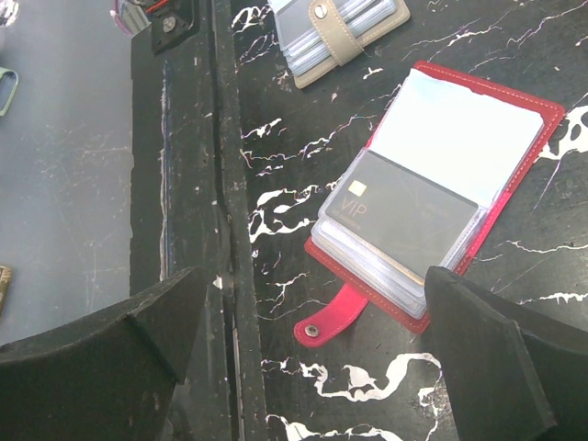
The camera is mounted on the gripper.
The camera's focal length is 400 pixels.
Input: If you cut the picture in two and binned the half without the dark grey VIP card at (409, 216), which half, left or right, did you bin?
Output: Left.
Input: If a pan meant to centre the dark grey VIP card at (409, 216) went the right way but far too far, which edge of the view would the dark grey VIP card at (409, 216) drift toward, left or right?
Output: Left.
